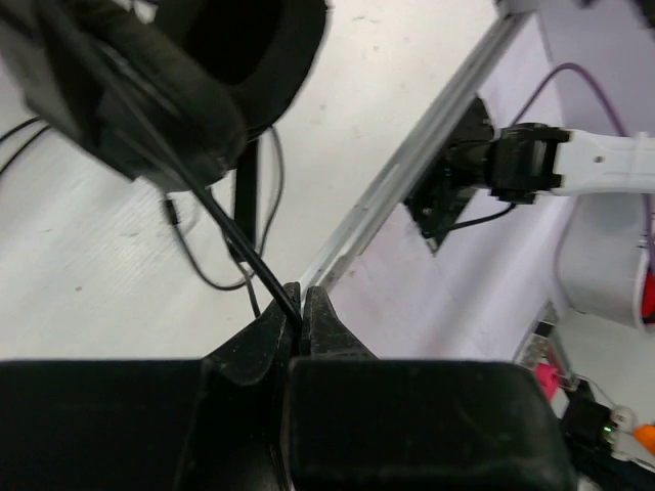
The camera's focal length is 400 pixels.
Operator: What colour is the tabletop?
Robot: white
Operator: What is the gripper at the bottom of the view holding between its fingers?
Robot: a thin black cable
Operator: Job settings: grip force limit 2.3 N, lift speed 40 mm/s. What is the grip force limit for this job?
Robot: The grip force limit is 2.3 N.
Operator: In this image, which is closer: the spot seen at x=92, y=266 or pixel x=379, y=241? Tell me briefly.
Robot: The spot seen at x=92, y=266, I think.
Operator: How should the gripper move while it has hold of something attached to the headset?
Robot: Move slowly and gently so the cord isn't yanked and the headset isn't dragged off the table.
